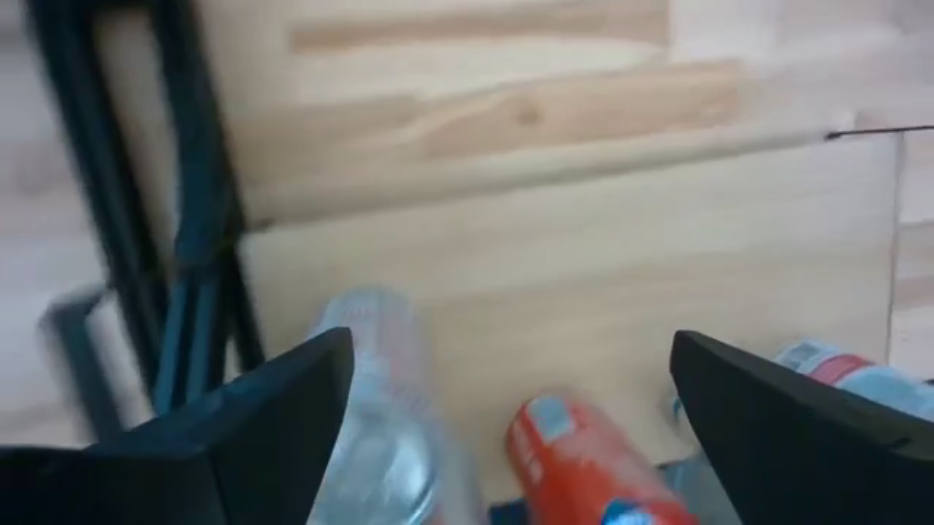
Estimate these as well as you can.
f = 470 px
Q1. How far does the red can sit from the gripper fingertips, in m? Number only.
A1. 0.124

